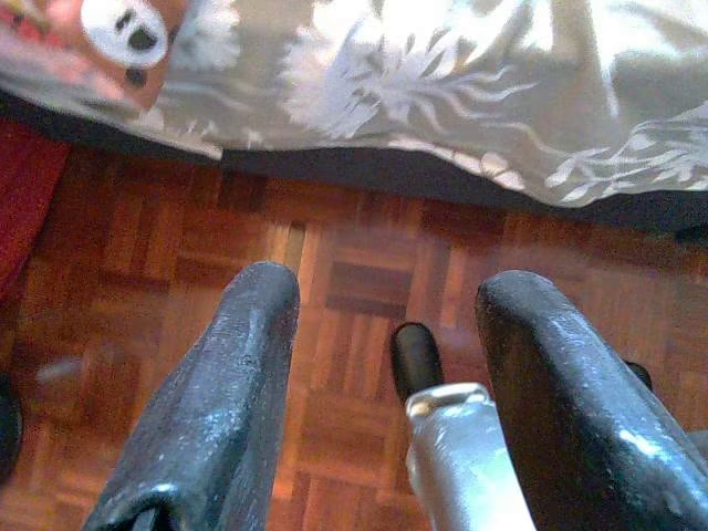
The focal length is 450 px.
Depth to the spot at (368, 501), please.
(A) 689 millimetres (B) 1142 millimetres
A
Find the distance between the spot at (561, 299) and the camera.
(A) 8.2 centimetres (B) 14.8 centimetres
A
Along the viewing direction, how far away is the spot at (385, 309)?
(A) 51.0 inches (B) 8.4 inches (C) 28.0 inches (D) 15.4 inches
C
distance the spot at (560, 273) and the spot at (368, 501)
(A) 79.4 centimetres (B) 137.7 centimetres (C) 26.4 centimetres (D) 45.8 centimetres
D
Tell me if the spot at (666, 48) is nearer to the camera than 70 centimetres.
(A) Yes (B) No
A
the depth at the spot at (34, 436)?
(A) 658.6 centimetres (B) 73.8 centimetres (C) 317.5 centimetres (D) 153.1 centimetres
B
